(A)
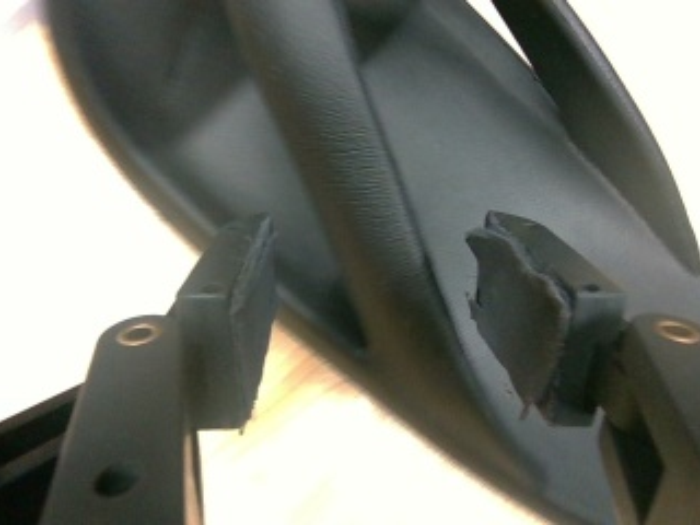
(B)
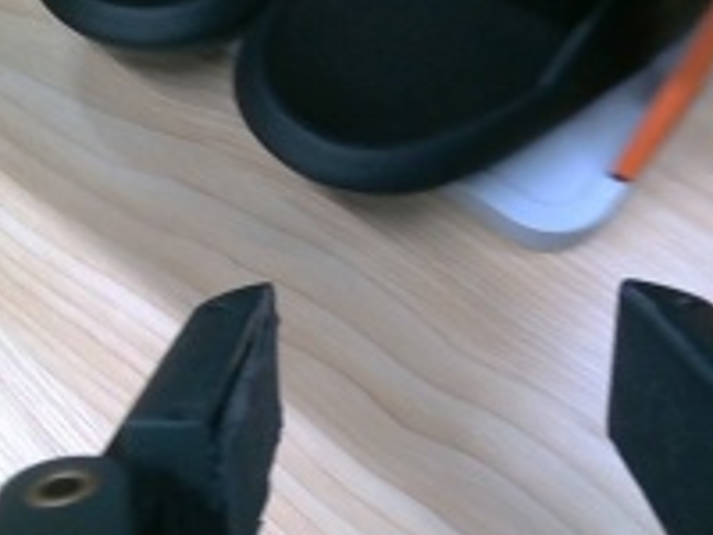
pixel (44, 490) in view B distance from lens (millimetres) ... 67
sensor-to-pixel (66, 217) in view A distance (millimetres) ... 154
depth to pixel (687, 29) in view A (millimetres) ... 185
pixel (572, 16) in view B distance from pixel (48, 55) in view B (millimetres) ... 180
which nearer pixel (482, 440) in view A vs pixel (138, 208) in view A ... pixel (482, 440) in view A
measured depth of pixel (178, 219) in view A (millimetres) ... 146
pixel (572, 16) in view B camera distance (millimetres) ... 230
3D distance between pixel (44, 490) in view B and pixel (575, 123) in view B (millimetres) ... 213
